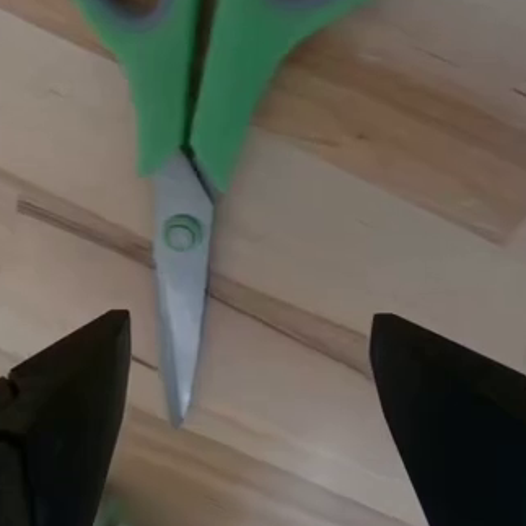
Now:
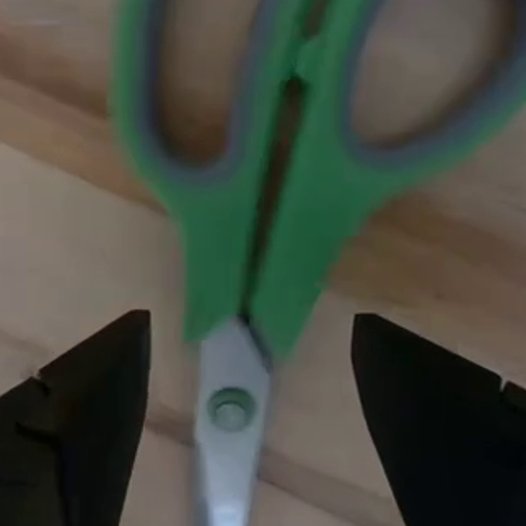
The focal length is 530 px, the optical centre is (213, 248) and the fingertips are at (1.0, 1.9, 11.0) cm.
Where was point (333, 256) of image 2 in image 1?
[257, 96]
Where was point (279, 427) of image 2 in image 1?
[226, 252]
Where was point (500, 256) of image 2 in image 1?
[410, 98]
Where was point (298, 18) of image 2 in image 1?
out of view
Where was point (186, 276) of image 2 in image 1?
[135, 116]
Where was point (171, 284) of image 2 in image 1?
[124, 125]
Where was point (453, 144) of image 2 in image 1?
out of view
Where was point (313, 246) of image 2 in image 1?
[239, 87]
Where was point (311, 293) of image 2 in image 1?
[242, 129]
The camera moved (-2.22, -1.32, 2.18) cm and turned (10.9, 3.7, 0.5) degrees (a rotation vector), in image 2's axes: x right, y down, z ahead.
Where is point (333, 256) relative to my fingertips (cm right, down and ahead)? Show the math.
Match in image 1: (257, 96)
Lens distortion: small
Without the rotation = (257, 96) rotated by (-10.9, -3.7, -0.5) degrees = (221, 201)
Parallax in x = 221 - 333 = -112 px
Pixels from centre = 221 - 213 = 8 px
Depth = (focal length · move right - pixels from centre · move ahead) / parallax = (530 · (-2.22) - 8 · 2.18) / (-112) = (-1176.6 - 17.44) / (-112) = -1194.04 / (-112) = 10.7 cm
Right of the camera = (x - centre x) · depth / focal length = (333 - 213) · 10.7 / 530 = 2.4 cm
Down from the camera = (y - centre y) · depth / focal length = (256 - 248) · 10.7 / 530 = 0.2 cm
From the fingertips = (right, down, depth) - fingertips = (2.4, 0.2, 10.7) - (1.0, 1.9, 11.0) = (1.4, -1.7, -0.3) cm
If I closed now, would that point be between the fingertips? maybe
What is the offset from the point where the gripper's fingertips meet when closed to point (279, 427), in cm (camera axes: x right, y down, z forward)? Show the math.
Match in image 1: (226, 252)
Lens distortion: small
Without the rotation = (226, 252) rotated by (-10.9, -3.7, -0.5) degrees = (192, 354)
Parallax in x = 192 - 279 = -87 px
Pixels from centre = 192 - 213 = -21 px
Depth = (focal length · move right - pixels from centre · move ahead) / parallax = (530 · (-2.22) - (-21) · 2.18) / (-87) = (-1176.6 - (-45.78)) / (-87) = -1130.82 / (-87) = 13.0 cm
Right of the camera = (x - centre x) · depth / focal length = (279 - 213) · 13.0 / 530 = 1.6 cm
Down from the camera = (y - centre y) · depth / focal length = (427 - 248) · 13.0 / 530 = 4.4 cm
From the fingertips = (right, down, depth) - fingertips = (1.6, 4.4, 13.0) - (1.0, 1.9, 11.0) = (0.6, 2.5, 2.0) cm
If I closed now, would that point be between the fingertips? no
